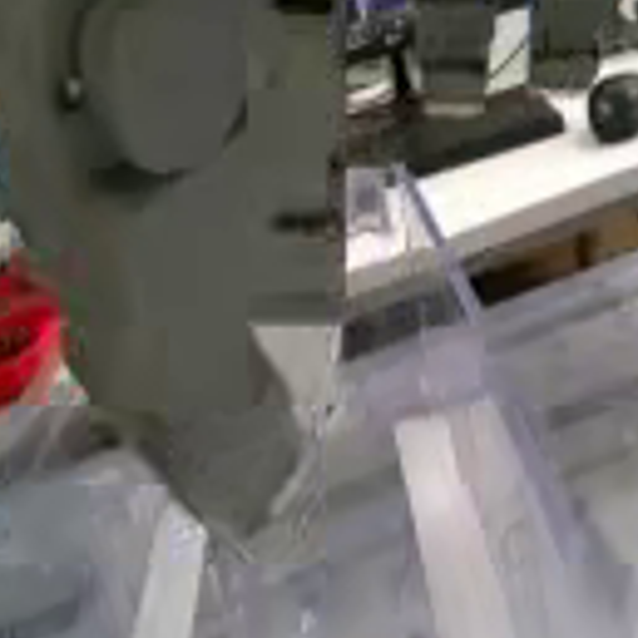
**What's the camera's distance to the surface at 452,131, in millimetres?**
~736 mm

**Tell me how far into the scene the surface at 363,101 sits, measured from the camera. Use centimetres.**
~102.6 cm

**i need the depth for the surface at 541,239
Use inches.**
~21.8 in

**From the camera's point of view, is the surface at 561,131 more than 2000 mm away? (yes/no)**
no

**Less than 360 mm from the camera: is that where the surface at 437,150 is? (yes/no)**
no

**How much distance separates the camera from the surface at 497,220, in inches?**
~21.3 in

